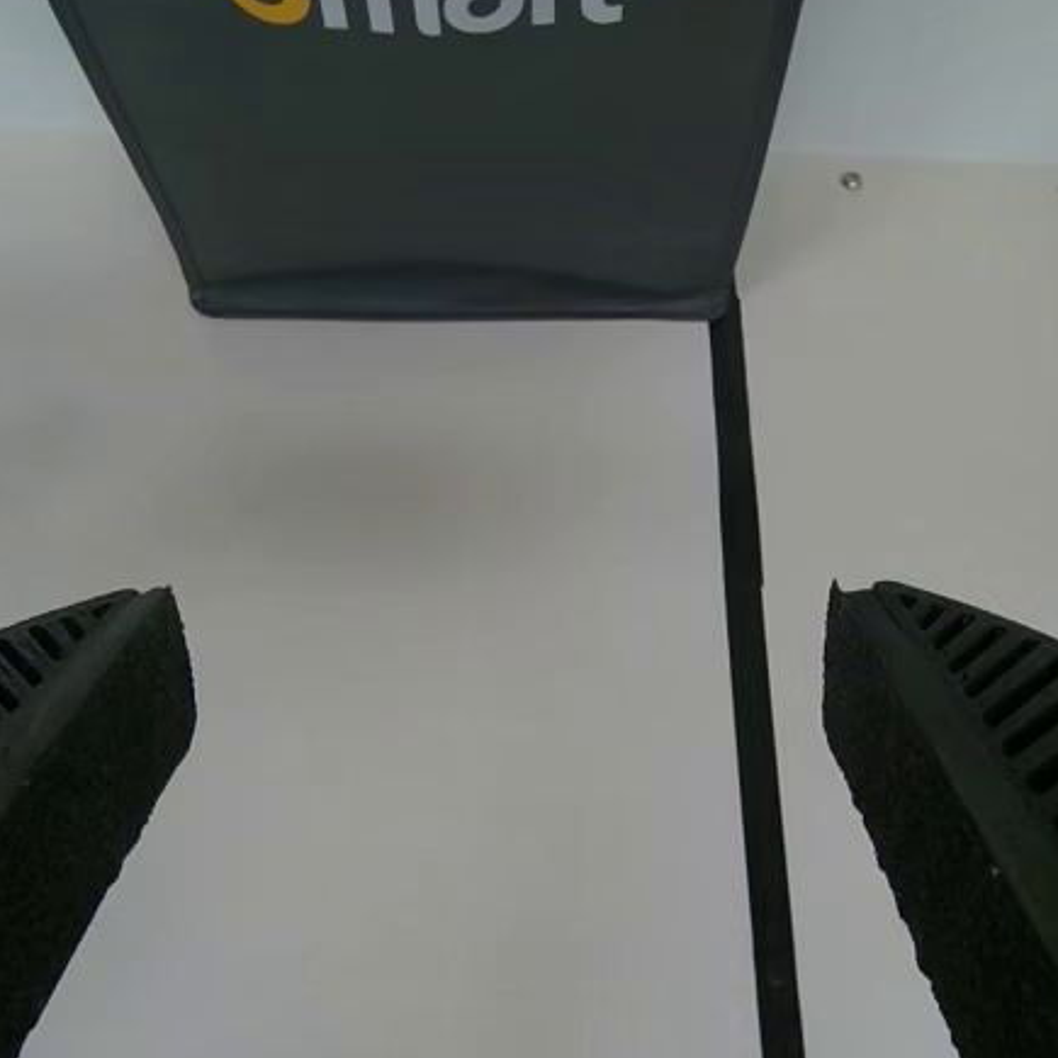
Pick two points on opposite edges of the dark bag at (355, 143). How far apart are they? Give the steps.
Actual size ≈ 28.9 cm
Edge pixels: (125, 143), (764, 143)
Apparent size = 764 − 125 = 639 px
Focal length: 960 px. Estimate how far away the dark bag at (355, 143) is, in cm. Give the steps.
Distance = focal length × actual size ÷ apparent size = 960 × 28.9 ÷ 639 = 43.4 cm
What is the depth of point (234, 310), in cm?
51.9
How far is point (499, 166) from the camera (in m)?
0.430
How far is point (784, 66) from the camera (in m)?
0.393
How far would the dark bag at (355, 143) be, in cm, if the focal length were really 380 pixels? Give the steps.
Distance = focal length × actual size ÷ apparent size = 380 × 28.9 ÷ 639 = 17.2 cm
